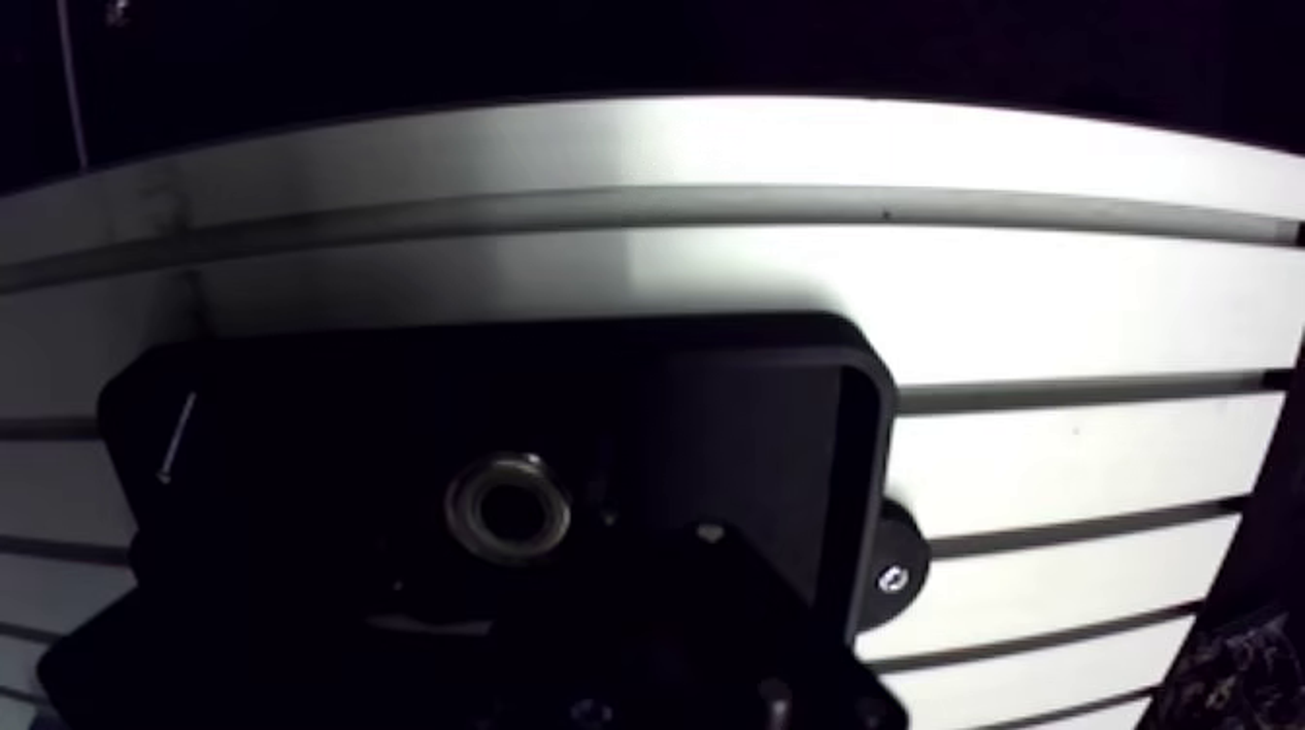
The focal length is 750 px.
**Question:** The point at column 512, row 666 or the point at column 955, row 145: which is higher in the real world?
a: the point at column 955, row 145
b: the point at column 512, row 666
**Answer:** b

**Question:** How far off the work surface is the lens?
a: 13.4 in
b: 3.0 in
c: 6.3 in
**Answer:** c

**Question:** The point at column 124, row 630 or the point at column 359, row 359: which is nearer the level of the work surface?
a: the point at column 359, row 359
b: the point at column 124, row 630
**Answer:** a

